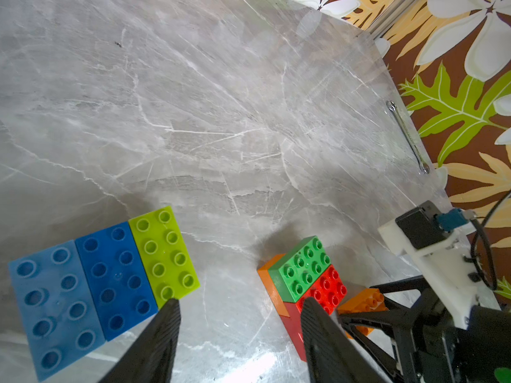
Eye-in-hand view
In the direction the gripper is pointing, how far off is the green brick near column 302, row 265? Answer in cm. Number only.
9
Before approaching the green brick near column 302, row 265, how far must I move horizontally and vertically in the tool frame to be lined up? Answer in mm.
60 right, then 68 down
